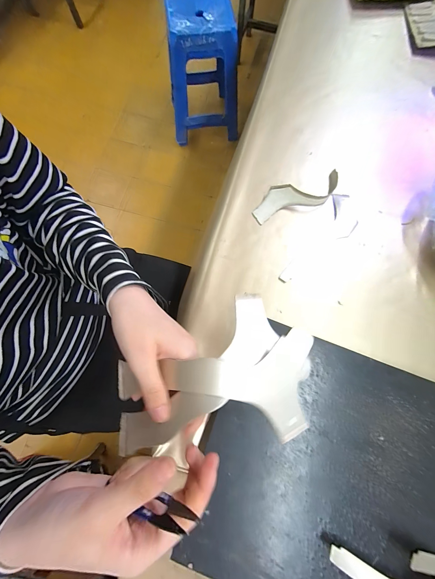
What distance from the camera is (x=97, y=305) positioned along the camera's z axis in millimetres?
402

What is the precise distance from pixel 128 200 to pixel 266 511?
4.165ft

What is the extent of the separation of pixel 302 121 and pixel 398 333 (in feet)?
1.32

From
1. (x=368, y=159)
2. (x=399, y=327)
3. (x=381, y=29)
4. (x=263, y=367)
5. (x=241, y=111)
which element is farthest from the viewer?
(x=241, y=111)

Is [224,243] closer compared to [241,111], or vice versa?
[224,243]

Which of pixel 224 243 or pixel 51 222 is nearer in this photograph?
pixel 51 222

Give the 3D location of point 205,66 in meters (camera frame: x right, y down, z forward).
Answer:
(-0.052, -1.007, 1.100)

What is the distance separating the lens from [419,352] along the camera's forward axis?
0.34 metres

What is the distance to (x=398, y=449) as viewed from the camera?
30.7cm

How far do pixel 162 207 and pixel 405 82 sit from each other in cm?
96.0

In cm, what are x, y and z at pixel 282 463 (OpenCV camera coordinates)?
(8.1, 21.6, 30.2)

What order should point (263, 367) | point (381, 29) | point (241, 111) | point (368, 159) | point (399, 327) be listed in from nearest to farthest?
point (263, 367)
point (399, 327)
point (368, 159)
point (381, 29)
point (241, 111)

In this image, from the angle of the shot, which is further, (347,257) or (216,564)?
(347,257)

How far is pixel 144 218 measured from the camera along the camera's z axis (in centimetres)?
118.4

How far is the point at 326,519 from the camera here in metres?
0.29

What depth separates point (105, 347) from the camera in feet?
1.71

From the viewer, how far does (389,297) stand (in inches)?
14.85

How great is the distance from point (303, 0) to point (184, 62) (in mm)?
567

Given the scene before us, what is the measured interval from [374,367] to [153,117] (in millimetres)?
1481

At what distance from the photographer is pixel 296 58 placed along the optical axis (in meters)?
0.50

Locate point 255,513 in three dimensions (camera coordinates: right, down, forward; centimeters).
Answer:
(4.5, 26.6, 29.0)

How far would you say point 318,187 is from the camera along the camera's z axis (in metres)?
0.44

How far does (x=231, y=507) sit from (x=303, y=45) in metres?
0.80
